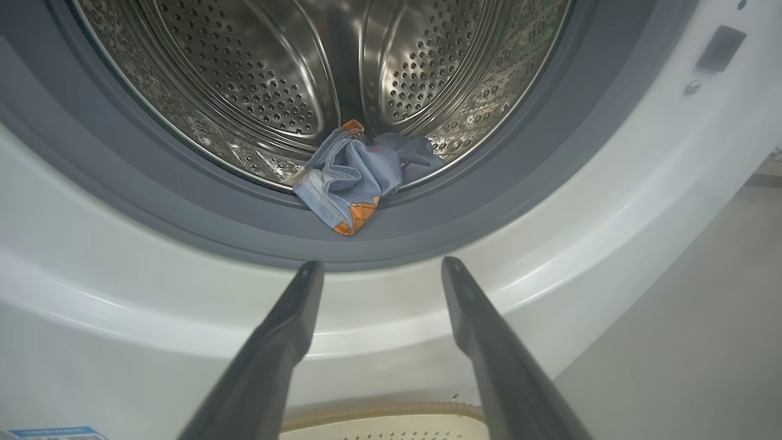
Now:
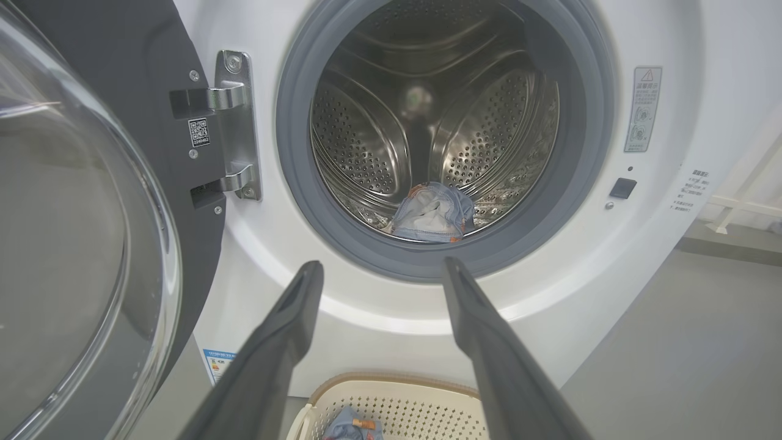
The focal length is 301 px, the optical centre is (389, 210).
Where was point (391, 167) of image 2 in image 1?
[308, 97]
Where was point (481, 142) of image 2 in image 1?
[432, 44]
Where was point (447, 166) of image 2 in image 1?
[387, 86]
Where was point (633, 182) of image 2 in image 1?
[739, 35]
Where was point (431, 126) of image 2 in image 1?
[355, 19]
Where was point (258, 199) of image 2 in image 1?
out of view
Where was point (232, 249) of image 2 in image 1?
out of view
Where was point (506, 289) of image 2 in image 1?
[504, 260]
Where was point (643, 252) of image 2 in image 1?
[726, 169]
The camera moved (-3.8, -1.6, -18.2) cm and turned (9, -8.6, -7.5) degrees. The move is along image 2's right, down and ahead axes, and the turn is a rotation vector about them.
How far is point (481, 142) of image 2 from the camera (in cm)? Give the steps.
Match in image 1: (432, 44)
Lens distortion: small
Corrected for the turn = (432, 44) rotated by (-9, 8.6, 7.5) degrees = (493, 106)
Shift in y = 106 − 142 = -36 px
Pixels from centre = 106 − 210 = -104 px
Depth = (focal length × move down − pixels from centre × move ahead) ÷ shift = (301 × (-1.6) − (-104) × (-18.2)) ÷ (-36) = (-481.6 − 1892.8) ÷ (-36) = -2374.4 ÷ (-36) = 66.0 cm
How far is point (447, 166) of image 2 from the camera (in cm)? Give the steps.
Match in image 1: (387, 86)
Lens distortion: small
Corrected for the turn = (387, 86) rotated by (-9, 8.6, 7.5) degrees = (444, 141)
Shift in y = 141 − 166 = -25 px
Pixels from centre = 141 − 210 = -69 px
Depth = (focal length × move down − pixels from centre × move ahead) ÷ shift = (301 × (-1.6) − (-69) × (-18.2)) ÷ (-25) = (-481.6 − 1255.8) ÷ (-25) = -1737.4 ÷ (-25) = 69.5 cm
